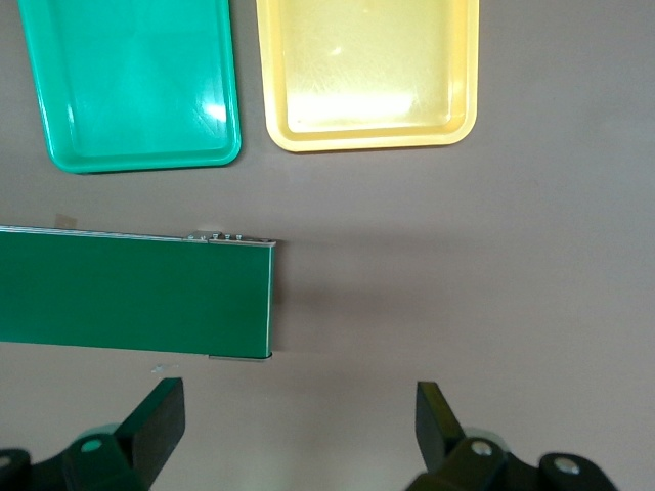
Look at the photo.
camera to point 457,330 distance pls
Report lengths in meters. 0.579
How far into the scene is point 453,394, counting from the camera, in meters? 0.600
Determine whether point 225,42 is located at a distance greater than 0.27 metres from the camera. yes
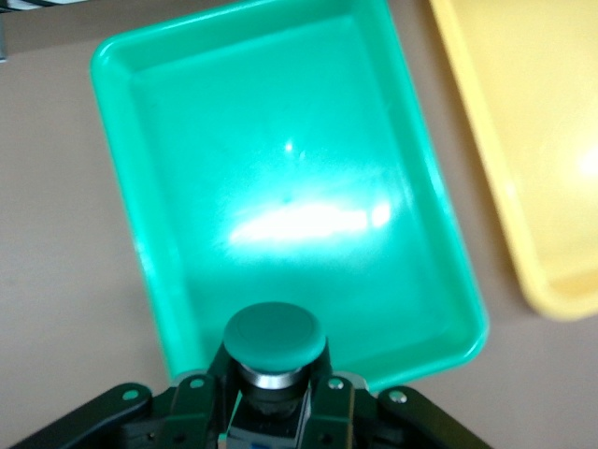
camera to point 428,35 distance pls
Report lengths in meters. 0.323
How far into the scene is point 289,207, counting from the camera, in meters? 0.312
Determine whether point 44,63 is located at a distance greater than 0.8 metres from the camera. no
